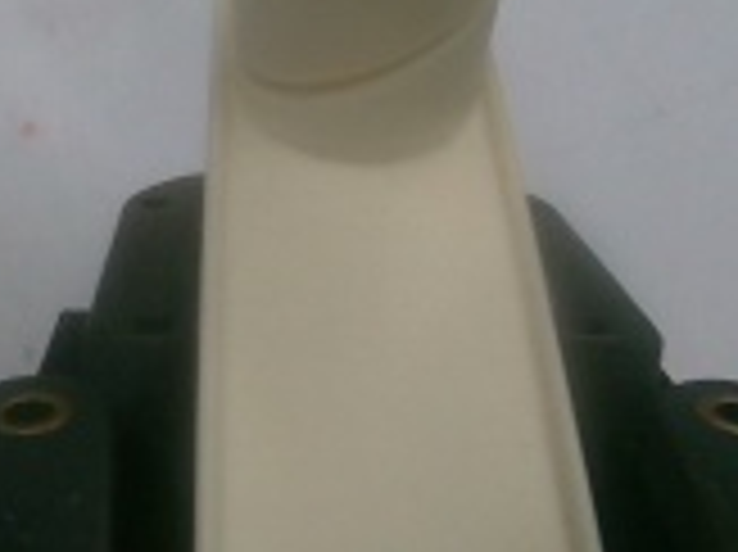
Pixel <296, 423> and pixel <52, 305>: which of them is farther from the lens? pixel <52, 305>
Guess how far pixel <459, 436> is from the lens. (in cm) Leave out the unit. 7.7
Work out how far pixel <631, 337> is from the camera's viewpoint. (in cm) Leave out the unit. 8.7
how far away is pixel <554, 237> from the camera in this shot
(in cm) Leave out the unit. 9.6
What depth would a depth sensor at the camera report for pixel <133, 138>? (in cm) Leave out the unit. 23.8
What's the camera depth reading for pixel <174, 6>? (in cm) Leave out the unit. 26.1
